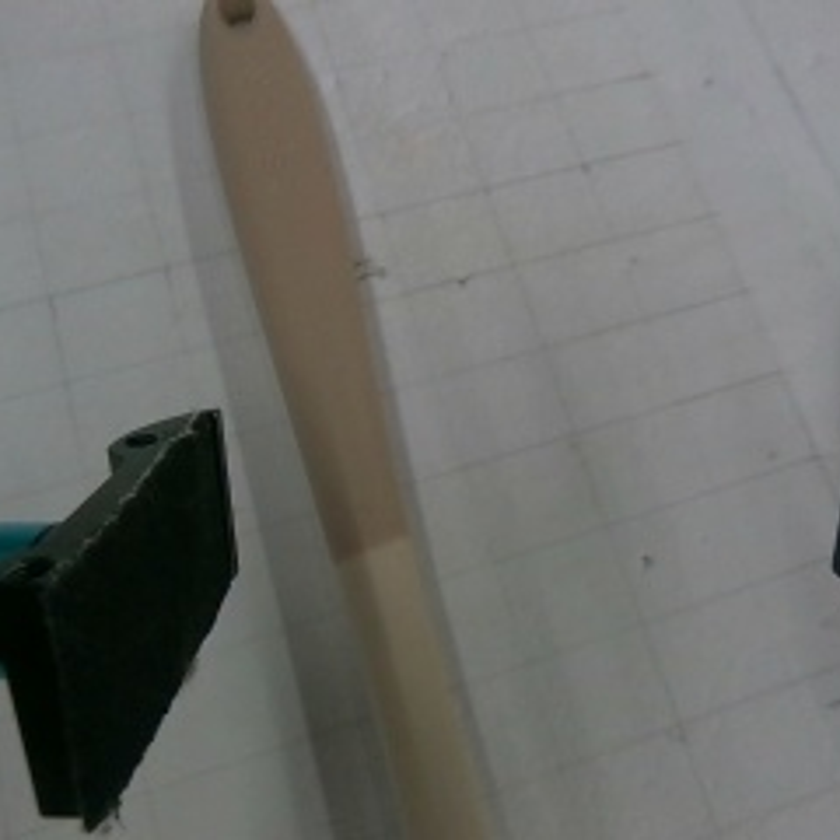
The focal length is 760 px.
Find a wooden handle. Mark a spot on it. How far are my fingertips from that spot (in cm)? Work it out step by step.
Where the fingertips would meet: at (513, 478), depth ≈ 11.2 cm
Wooden handle: at (271, 138), depth ≈ 15.2 cm
Forward = object depth − fingertip depth = 15.2 − 11.2 = 4.0 cm
Right of the fingertips ≈ -4.5 cm
Down from the fingertips ≈ -6.5 cm
Distance = √(forward² + right² + down²) = √(4.0² + (-4.5)² + (-6.5)²) = 8.9 cm
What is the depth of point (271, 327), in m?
0.15
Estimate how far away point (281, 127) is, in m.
0.15
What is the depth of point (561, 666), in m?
0.14
